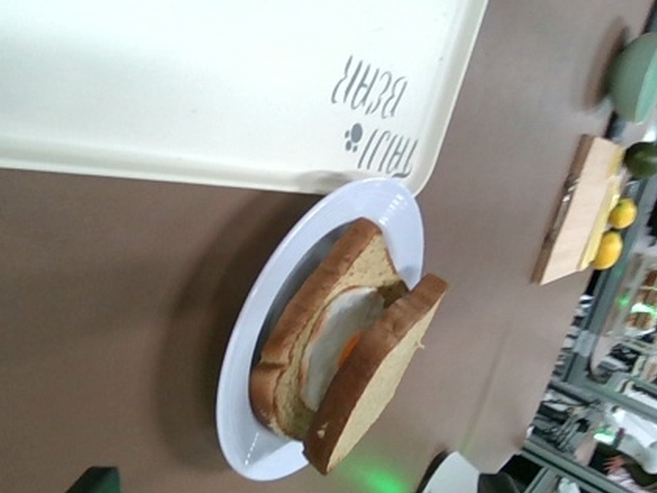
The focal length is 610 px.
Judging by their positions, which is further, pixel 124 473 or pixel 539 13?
pixel 539 13

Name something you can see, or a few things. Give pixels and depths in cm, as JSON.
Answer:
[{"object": "plate", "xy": [242, 393], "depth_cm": 35.1}]

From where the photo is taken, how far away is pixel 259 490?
0.468 meters

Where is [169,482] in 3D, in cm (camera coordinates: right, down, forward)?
(-9.9, 14.7, 37.0)

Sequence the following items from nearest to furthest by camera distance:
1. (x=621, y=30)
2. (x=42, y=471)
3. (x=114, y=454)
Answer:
(x=42, y=471) → (x=114, y=454) → (x=621, y=30)

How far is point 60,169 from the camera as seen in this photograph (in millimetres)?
237

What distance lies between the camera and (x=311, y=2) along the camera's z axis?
326 mm

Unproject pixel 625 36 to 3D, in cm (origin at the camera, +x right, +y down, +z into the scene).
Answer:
(42.7, -30.1, 87.4)

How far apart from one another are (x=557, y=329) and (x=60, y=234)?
3.932ft

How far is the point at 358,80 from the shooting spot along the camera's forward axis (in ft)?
1.263

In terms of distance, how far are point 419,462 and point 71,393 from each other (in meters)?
0.607

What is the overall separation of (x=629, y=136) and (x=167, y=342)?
1.041 metres

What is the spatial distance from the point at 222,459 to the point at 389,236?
19.2cm

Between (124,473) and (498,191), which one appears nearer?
(124,473)

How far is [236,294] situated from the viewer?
1.184 ft

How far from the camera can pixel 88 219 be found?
0.263 meters

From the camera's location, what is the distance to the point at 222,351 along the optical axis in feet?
1.209

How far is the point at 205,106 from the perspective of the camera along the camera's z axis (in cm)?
29.2
